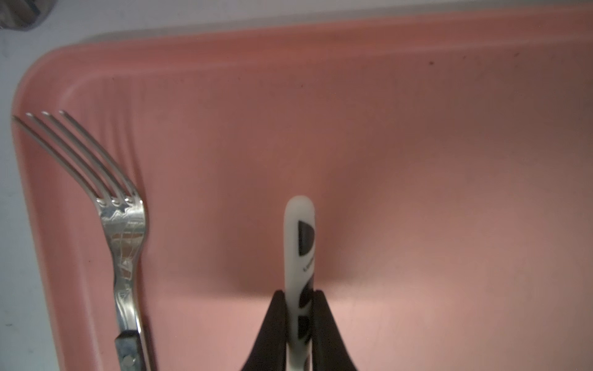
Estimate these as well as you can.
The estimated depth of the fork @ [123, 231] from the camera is 11 cm.
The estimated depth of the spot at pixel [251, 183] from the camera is 10 cm.
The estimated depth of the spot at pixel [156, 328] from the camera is 11 cm.
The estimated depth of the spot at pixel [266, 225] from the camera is 11 cm.
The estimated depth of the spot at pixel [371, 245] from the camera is 11 cm.
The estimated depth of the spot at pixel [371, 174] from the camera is 10 cm.
